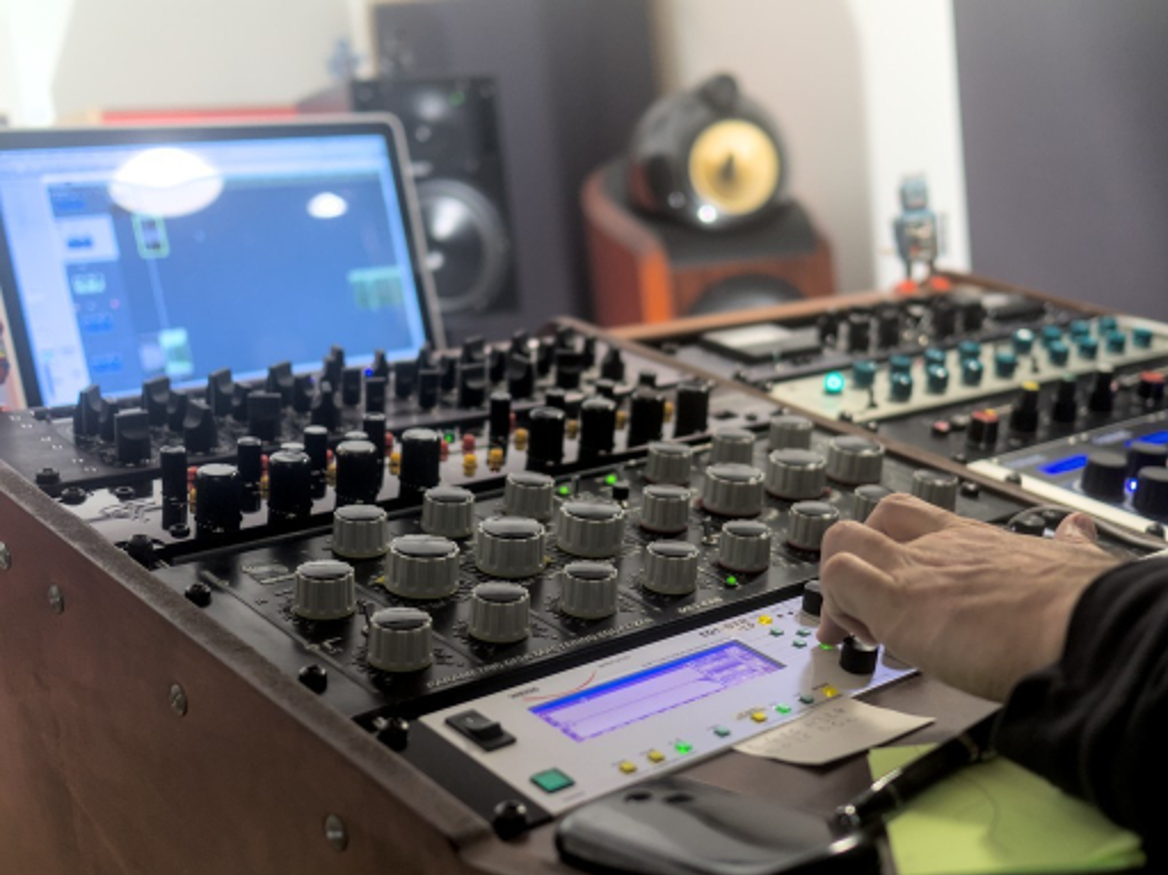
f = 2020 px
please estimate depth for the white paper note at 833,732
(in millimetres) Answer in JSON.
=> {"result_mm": 843}
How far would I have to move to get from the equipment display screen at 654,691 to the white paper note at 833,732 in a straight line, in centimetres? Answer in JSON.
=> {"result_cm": 8.1}
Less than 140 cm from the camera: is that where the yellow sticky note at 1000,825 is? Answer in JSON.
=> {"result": true}
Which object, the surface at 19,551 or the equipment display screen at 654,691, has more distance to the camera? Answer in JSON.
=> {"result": "surface at 19,551"}
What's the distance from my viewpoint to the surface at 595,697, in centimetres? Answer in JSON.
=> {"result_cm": 86.0}
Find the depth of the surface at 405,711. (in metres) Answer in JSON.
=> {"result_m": 0.838}
